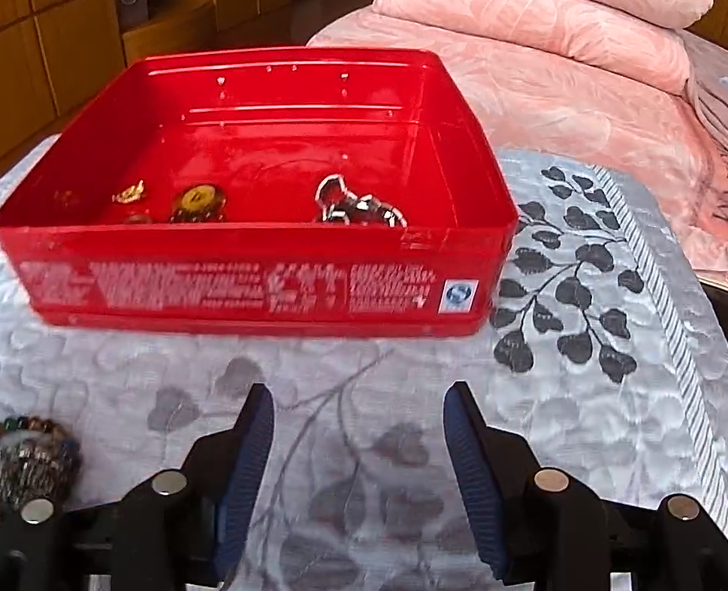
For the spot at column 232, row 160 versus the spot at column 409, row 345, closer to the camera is the spot at column 409, row 345.
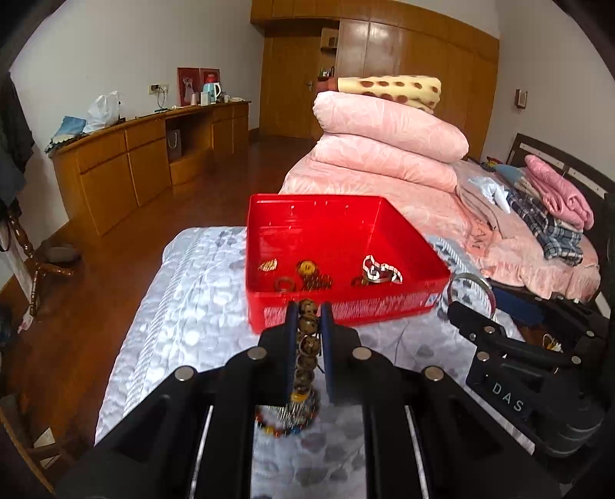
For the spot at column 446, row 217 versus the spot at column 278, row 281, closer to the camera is the spot at column 278, row 281.
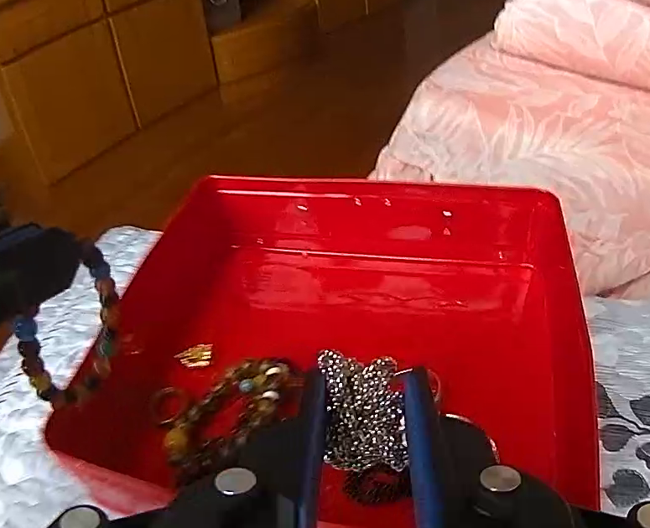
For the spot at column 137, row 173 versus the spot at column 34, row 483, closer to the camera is the spot at column 34, row 483.
